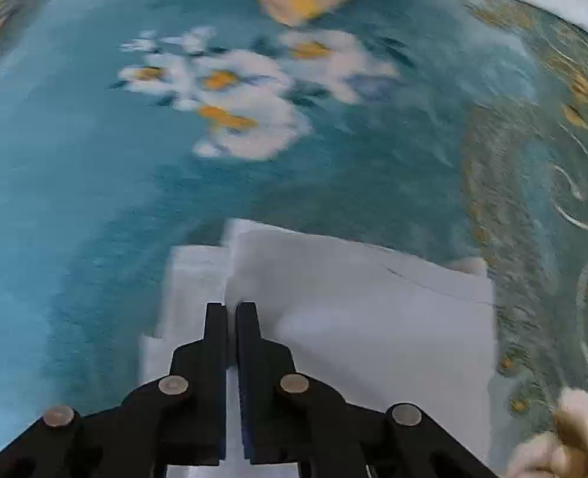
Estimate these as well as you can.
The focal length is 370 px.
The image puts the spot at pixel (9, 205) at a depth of 22.2 cm.
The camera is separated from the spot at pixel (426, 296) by 19.1 cm.
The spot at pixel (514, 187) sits 22.4 cm from the camera.
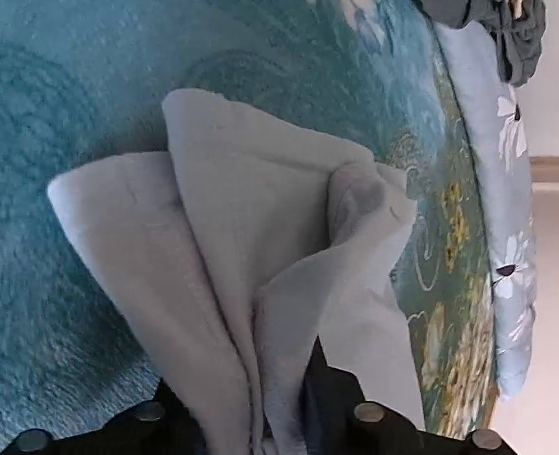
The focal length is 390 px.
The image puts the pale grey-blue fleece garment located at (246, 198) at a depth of 12.5 cm.
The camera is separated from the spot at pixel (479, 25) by 40.6 cm.
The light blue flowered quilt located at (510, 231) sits 58.2 cm from the camera.
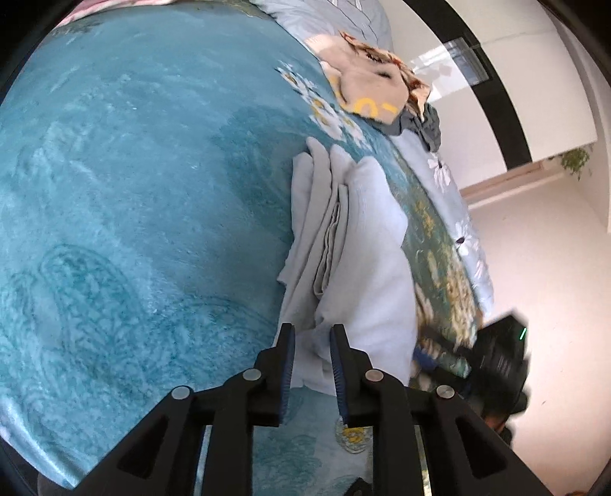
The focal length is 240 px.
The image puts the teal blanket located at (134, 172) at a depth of 10.5 cm.
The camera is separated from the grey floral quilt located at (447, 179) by 69.8 cm.
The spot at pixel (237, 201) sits 15.7 cm from the camera.
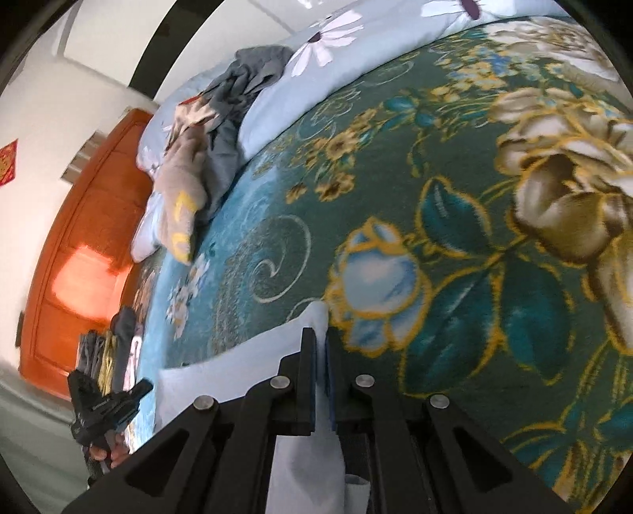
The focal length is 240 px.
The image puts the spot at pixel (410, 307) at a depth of 11.7 cm.
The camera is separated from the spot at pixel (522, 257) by 8.2 cm.
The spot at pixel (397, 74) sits 19.7 cm from the camera.
